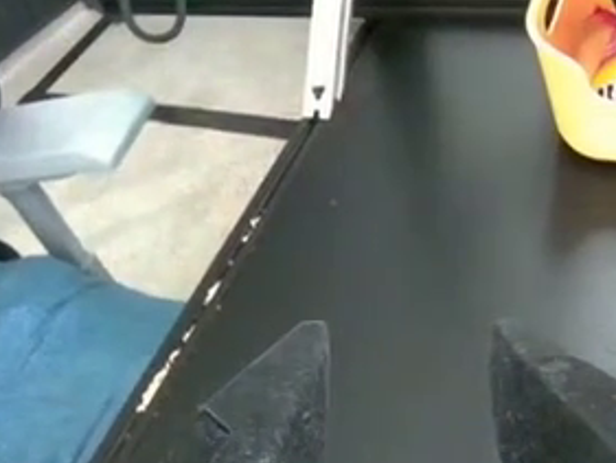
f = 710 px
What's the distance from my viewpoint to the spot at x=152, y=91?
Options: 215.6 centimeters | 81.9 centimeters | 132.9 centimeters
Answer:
215.6 centimeters
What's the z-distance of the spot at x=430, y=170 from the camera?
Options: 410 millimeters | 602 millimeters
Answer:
410 millimeters
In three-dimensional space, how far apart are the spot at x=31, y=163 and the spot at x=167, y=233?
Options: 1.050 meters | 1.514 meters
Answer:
1.050 meters
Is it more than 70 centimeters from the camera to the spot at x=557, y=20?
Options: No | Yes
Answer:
No
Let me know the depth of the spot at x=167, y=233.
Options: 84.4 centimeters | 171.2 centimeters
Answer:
171.2 centimeters
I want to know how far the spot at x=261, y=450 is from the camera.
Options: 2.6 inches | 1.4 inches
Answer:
2.6 inches
